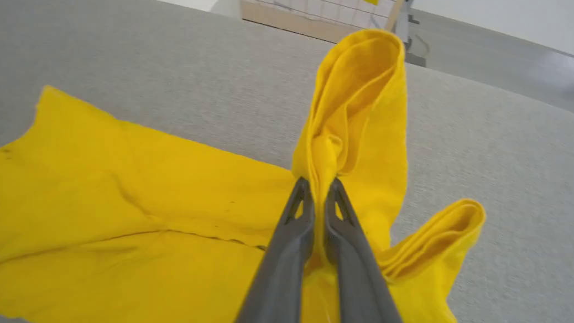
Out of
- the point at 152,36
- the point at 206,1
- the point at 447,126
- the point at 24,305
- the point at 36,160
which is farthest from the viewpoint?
the point at 206,1

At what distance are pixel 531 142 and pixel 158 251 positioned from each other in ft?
1.280

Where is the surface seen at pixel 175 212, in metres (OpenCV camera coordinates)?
(-0.086, 0.039, 0.218)

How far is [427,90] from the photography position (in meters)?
0.314

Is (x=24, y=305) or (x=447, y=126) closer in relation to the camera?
(x=24, y=305)

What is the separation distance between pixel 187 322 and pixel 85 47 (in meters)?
0.303

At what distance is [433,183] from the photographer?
0.247 m

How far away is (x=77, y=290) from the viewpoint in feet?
0.637

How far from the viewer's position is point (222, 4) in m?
0.767

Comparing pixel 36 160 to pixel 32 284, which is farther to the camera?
pixel 36 160

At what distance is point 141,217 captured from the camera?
0.213 meters

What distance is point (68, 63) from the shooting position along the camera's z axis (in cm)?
29.3

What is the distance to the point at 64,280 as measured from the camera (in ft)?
0.645

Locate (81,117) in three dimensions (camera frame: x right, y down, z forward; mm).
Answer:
(-183, -39, 254)

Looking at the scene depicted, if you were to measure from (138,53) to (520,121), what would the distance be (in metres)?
0.447

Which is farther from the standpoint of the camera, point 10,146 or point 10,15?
point 10,15

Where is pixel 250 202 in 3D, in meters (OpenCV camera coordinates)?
(-0.029, 0.033, 0.225)

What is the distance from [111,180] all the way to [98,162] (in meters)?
0.023

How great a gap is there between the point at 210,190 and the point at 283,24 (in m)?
0.784

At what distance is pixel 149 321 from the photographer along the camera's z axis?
0.189 metres

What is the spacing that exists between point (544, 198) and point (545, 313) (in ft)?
0.366

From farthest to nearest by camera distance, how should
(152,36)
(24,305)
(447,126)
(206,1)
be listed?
(206,1)
(152,36)
(447,126)
(24,305)

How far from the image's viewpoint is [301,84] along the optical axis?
298 millimetres
